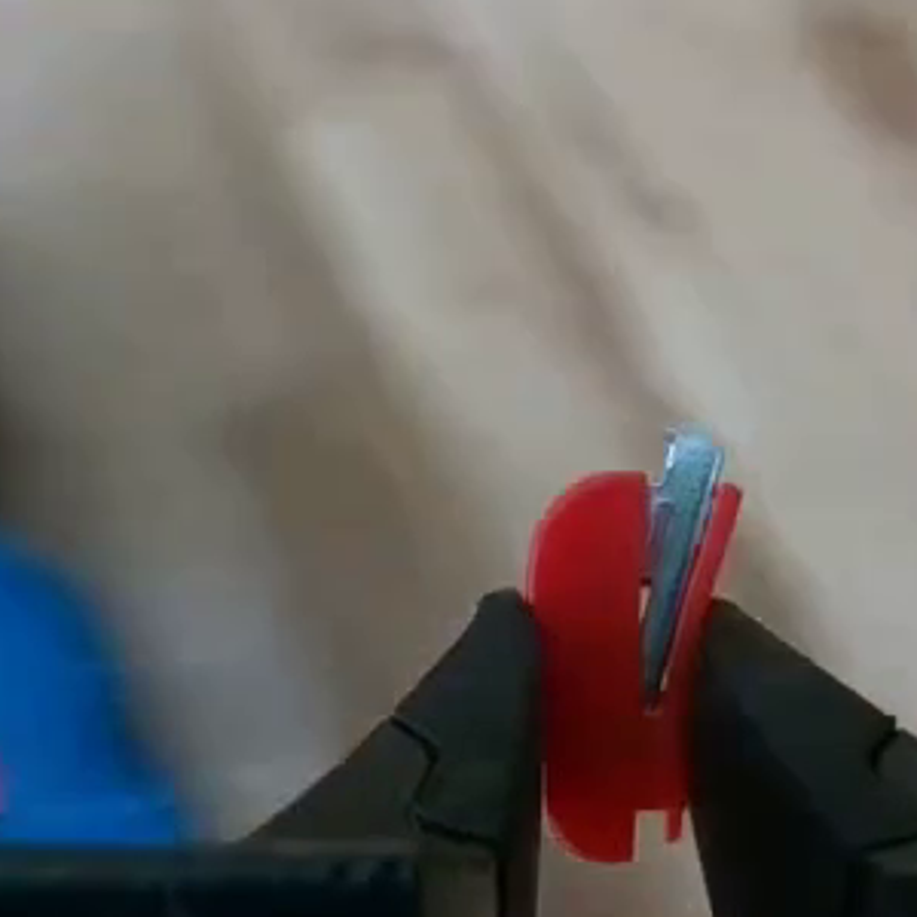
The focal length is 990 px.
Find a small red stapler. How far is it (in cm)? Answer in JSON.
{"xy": [615, 667], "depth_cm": 9.5}
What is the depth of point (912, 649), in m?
0.175
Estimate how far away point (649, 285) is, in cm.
19.4
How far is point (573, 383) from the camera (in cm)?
19.5
